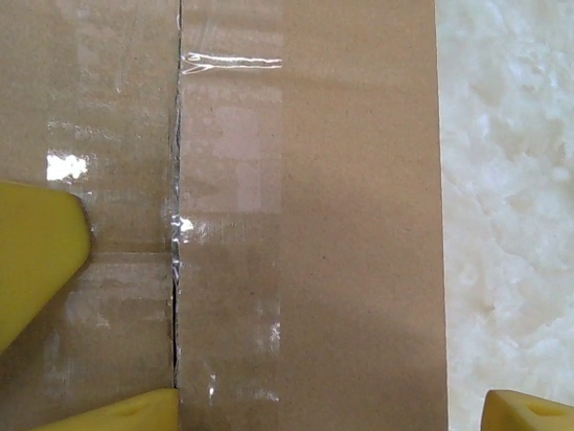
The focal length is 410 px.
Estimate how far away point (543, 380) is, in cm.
31.6
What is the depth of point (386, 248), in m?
0.09
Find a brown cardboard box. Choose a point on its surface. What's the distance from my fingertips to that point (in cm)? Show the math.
Where the fingertips would meet: at (337, 411), depth ≈ 9.3 cm
Brown cardboard box: at (312, 381), depth ≈ 8.6 cm
Forward = object depth - fingertip depth = 8.6 - 9.3 = -0.7 cm
Right of the fingertips ≈ -0.5 cm
Down from the fingertips ≈ -0.9 cm
Distance = √(forward² + right² + down²) = √((-0.7)² + (-0.5)² + (-0.9)²) = 1.2 cm
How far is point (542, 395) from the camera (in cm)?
31.5
